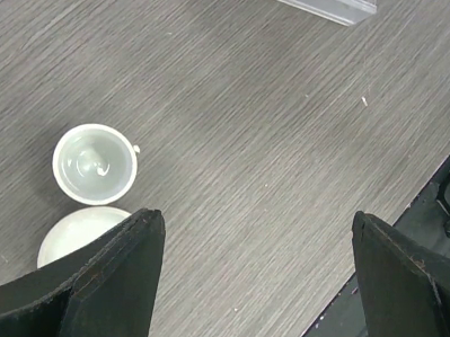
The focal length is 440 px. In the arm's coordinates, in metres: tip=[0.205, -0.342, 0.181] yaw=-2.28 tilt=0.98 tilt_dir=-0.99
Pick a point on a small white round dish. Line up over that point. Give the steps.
Small white round dish: at (84, 225)
Going straight down, the gripper lands at: (164, 203)
Error right in the image: about -0.052 m
Error up in the image: about -0.012 m
Image right, in the arm's axes = (cos(yaw), sin(yaw)) = (cos(-2.28), sin(-2.28)) = (-0.651, -0.759)
Image up, in the arm's axes = (-sin(yaw), cos(yaw)) = (0.759, -0.651)
Move = error right * image right + error up * image up = -0.052 * (-0.651, -0.759) + (-0.012) * (0.759, -0.651) = (0.025, 0.047) m
New position = tip + move = (0.205, -0.342) + (0.025, 0.047) = (0.230, -0.295) m
Length of the move = sqrt(0.025^2 + 0.047^2) = 0.053 m
Lined up already (within 0.02 m)? 0.053 >= 0.02, so no
